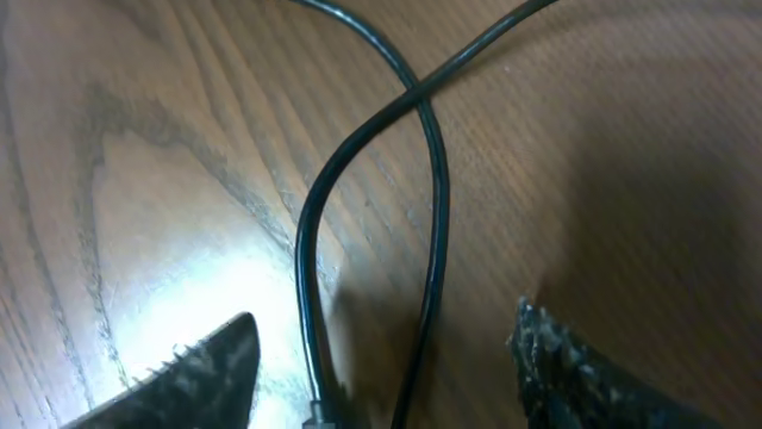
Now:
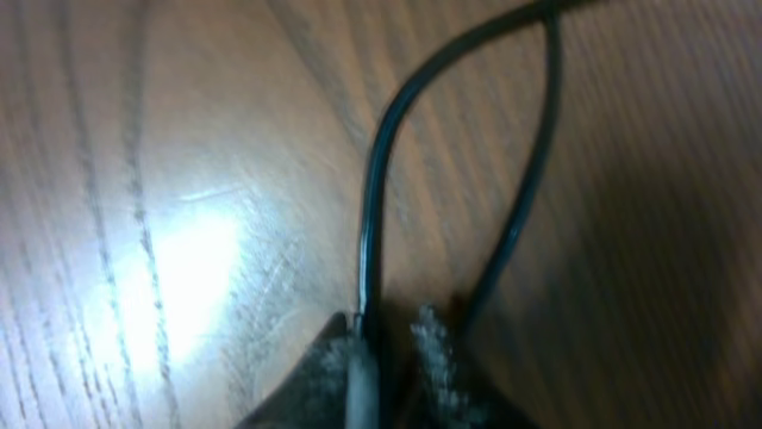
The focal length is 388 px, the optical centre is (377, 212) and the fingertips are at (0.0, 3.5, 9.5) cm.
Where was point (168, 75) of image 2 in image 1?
[116, 222]
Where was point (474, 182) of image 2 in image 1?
[393, 259]
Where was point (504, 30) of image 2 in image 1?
[386, 124]
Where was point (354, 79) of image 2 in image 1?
[270, 194]
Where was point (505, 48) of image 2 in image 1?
[391, 137]
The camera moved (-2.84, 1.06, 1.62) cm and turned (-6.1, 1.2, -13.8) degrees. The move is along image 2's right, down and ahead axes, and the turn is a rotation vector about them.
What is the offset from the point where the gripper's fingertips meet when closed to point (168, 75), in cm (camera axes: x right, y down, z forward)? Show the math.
In image 1: (116, 222)
Lens distortion: small
With the camera's turn undone = (116, 222) rotated by (6.1, -1.2, 13.8) degrees = (111, 116)
Parallax in x = 111 − 168 = -57 px
Pixels from centre = 111 − 377 = -266 px
Depth = (focal length × move right − pixels from centre × move ahead) / parallax = (388 × (-2.84) − (-266) × 1.62) / (-57) = (-1101.92 − (-430.92)) / (-57) = -671 / (-57) = 11.8 cm
Right of the camera = (x − centre x) × depth / focal length = (168 − 377) × 11.8 / 388 = -6.4 cm
Down from the camera = (y − centre y) × depth / focal length = (75 − 212) × 11.8 / 388 = -4.2 cm
From the fingertips = (right, down, depth) − fingertips = (-6.4, -4.2, 11.8) − (0.0, 3.5, 9.5) = (-6.4, -7.7, 2.3) cm
If I closed now, would that point be between the fingertips? no
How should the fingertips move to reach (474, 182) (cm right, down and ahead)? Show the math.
In image 1: (393, 259)
Lens distortion: small
With the camera's turn undone = (393, 259) rotated by (6.1, -1.2, 13.8) degrees = (378, 219)
Parallax in x = 378 − 474 = -96 px
Pixels from centre = 378 − 377 = 1 px
Depth = (focal length × move right − pixels from centre × move ahead) / parallax = (388 × (-2.84) − 1 × 1.62) / (-96) = (-1101.92 − 1.62) / (-96) = -1103.54 / (-96) = 11.5 cm
Right of the camera = (x − centre x) × depth / focal length = (474 − 377) × 11.5 / 388 = 2.9 cm
Down from the camera = (y − centre y) × depth / focal length = (182 − 212) × 11.5 / 388 = -0.9 cm
From the fingertips = (right, down, depth) − fingertips = (2.9, -0.9, 11.5) − (0.0, 3.5, 9.5) = (2.9, -4.4, 2.0) cm
If I closed now, would that point be between the fingertips? no
